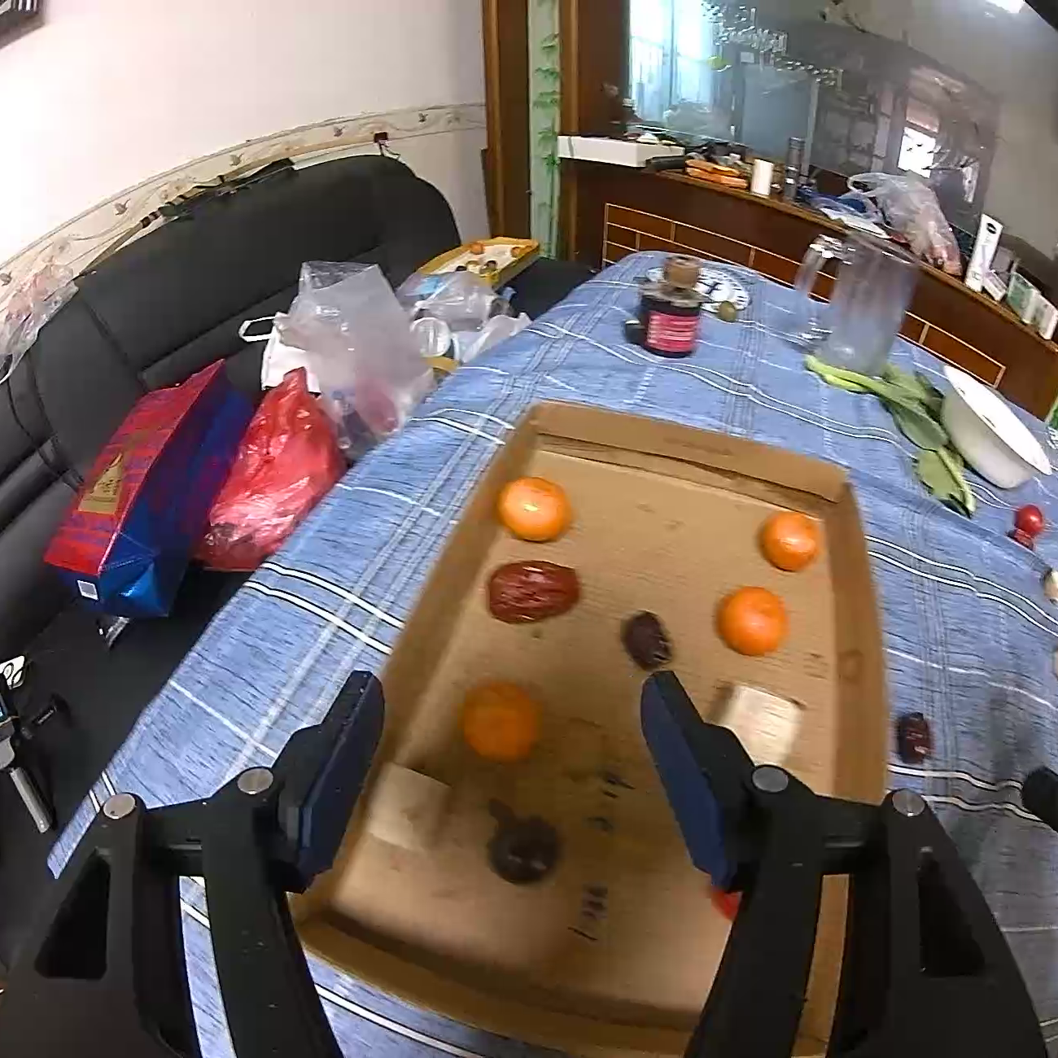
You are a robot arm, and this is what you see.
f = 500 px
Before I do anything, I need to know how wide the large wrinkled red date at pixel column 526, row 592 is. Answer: about 2.8cm
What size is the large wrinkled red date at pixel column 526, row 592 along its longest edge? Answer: about 4.2cm
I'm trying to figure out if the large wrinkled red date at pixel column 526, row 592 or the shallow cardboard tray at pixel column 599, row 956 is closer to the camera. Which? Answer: the shallow cardboard tray
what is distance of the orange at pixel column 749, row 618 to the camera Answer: about 20.9cm
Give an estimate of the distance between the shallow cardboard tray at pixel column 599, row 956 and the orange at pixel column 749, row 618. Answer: about 15.9cm
